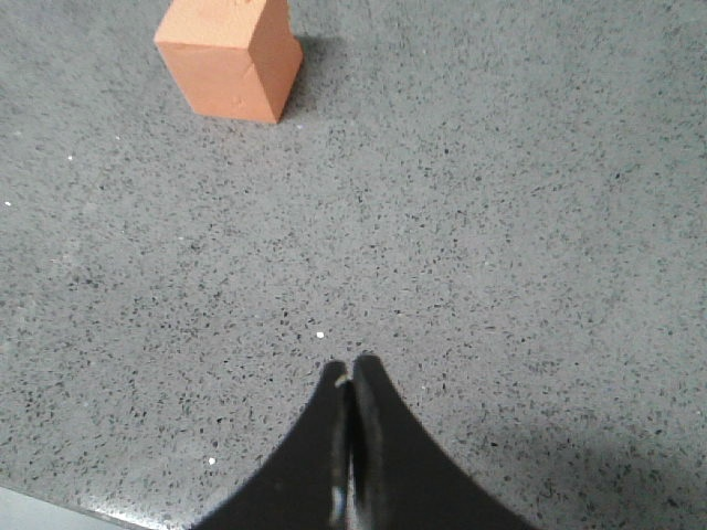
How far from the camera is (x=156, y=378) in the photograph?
0.285 m

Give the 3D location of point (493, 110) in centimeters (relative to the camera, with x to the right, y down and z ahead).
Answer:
(8.8, -8.7, 33.6)

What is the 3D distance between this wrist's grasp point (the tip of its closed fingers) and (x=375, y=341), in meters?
0.162

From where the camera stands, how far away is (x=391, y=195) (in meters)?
0.317

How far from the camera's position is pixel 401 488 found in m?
0.068

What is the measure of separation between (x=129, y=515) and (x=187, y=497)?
2.8cm

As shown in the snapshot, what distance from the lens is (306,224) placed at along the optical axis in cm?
31.6

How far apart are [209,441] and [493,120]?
9.49 inches

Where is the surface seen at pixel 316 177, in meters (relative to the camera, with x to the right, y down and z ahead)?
(-0.020, -0.046, 0.331)

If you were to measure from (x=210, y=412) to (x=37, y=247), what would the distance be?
0.524 ft

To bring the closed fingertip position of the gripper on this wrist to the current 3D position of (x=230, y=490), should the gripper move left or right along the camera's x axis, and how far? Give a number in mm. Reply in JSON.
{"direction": "left", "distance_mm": 59}

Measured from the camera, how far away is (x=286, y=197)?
0.327 meters

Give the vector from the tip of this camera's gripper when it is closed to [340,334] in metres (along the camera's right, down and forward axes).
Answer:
(-0.008, 0.011, 0.166)

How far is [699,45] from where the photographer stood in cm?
33.6

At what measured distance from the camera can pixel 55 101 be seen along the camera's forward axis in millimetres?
393

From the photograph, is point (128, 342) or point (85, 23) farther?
point (85, 23)

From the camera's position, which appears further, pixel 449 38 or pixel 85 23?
pixel 85 23

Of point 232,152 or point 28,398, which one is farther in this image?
point 232,152

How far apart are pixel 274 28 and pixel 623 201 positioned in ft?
0.731

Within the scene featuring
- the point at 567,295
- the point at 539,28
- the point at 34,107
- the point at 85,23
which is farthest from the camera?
the point at 85,23

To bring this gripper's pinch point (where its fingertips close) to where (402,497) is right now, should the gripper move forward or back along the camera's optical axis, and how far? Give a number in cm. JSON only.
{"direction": "back", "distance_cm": 5.0}

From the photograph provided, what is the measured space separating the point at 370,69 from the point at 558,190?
14.9cm

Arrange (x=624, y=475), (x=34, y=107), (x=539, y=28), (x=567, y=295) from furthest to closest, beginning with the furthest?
(x=34, y=107) > (x=539, y=28) > (x=567, y=295) > (x=624, y=475)

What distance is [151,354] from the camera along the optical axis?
292 mm

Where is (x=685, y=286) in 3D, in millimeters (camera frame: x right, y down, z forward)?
(164, 17, 269)

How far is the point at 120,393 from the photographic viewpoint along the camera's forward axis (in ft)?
0.932

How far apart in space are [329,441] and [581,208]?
0.256 metres
